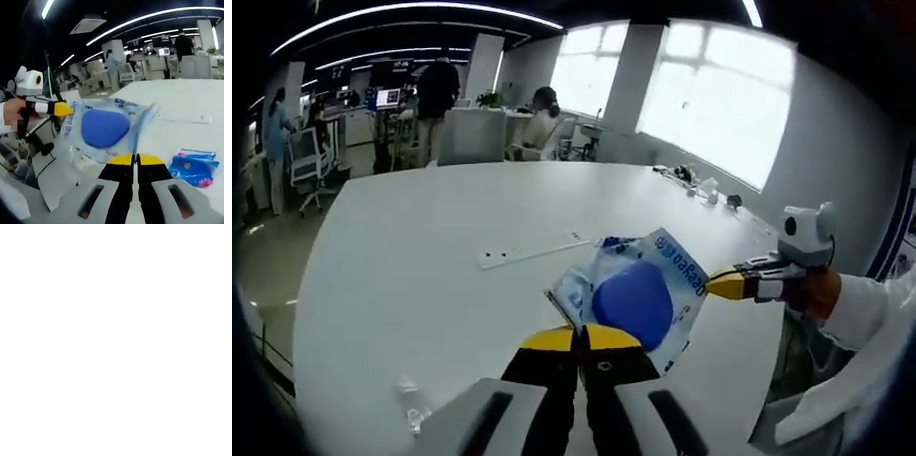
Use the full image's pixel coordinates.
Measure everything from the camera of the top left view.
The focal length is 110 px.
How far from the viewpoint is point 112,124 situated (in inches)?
7.48

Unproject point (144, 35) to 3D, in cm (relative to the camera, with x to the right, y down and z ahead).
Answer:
(141.3, -378.4, 397.2)

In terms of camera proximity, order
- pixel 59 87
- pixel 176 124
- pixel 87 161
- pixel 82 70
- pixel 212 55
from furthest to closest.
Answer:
1. pixel 82 70
2. pixel 59 87
3. pixel 212 55
4. pixel 176 124
5. pixel 87 161

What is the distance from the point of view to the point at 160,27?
346.2 centimetres

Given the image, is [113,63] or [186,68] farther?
[113,63]

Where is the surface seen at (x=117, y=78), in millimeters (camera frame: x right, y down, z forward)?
(161, -1173, 3559)

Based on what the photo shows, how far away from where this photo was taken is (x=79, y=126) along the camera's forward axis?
0.23 meters

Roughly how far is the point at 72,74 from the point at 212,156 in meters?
5.59

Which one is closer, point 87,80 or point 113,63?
point 113,63

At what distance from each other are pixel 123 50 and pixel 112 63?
167.0 centimetres

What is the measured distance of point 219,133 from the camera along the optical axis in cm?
20.8

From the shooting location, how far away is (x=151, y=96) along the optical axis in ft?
2.12

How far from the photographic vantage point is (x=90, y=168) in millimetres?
322

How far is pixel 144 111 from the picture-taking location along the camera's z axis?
6.97 inches

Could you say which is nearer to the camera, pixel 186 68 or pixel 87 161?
pixel 87 161

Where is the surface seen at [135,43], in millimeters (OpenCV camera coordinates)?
(698, -2306, 2940)

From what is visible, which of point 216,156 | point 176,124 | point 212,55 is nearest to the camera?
point 216,156

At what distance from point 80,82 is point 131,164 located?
5.36 metres

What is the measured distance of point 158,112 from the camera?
467mm

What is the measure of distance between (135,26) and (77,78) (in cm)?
390.3

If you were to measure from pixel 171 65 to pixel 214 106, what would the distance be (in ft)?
11.25

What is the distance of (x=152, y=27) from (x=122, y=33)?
5.058 feet

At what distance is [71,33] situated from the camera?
254.9 cm
